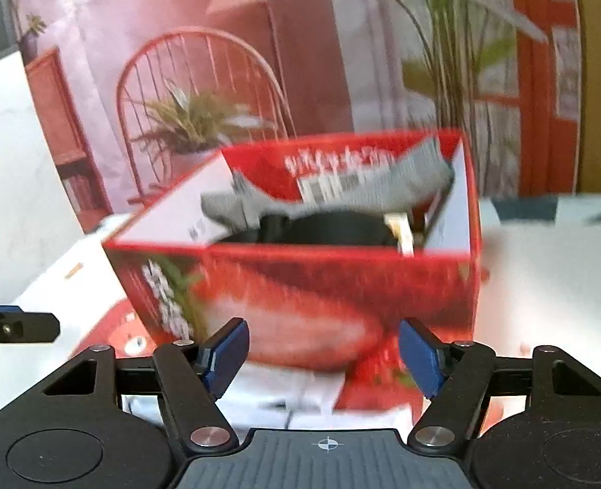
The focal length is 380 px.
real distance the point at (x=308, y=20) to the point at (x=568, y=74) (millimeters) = 428
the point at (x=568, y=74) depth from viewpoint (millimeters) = 444
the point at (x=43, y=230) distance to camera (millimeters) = 1104
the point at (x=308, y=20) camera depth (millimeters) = 545
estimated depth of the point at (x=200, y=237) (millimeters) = 428
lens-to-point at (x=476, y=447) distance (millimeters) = 51
